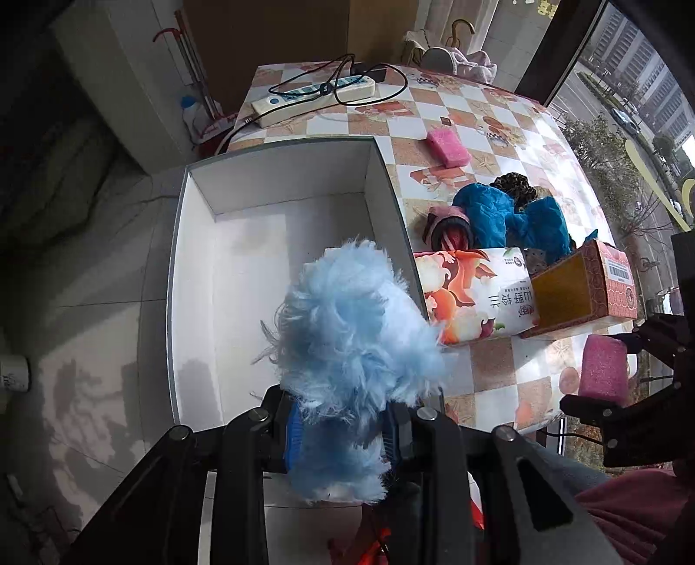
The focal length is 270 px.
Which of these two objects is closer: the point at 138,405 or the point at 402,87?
the point at 402,87

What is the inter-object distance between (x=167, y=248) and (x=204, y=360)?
2.894 feet

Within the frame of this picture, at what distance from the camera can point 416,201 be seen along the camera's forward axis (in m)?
0.334

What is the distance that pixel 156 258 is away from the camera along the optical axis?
2.907 ft

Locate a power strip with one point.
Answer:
(313, 98)

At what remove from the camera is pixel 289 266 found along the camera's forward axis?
0.981 feet

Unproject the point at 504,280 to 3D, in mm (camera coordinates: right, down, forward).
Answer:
(168, -17, 238)

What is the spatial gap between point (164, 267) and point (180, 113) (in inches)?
28.54

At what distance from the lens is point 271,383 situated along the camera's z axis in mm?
262

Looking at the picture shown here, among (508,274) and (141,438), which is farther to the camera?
(141,438)

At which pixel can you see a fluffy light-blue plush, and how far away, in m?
[352,339], 0.089 m

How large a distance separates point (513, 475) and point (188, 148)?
1429 millimetres

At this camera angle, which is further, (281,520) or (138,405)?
(138,405)

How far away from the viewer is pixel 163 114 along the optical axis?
0.723m

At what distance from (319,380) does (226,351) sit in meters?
0.217

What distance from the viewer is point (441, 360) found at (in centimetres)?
9.2

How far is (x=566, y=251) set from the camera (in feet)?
0.800

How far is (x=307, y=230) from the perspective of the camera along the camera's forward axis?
1.024ft

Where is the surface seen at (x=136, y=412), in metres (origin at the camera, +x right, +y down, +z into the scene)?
(-0.783, 0.445, 0.727)

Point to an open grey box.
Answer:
[278,174]
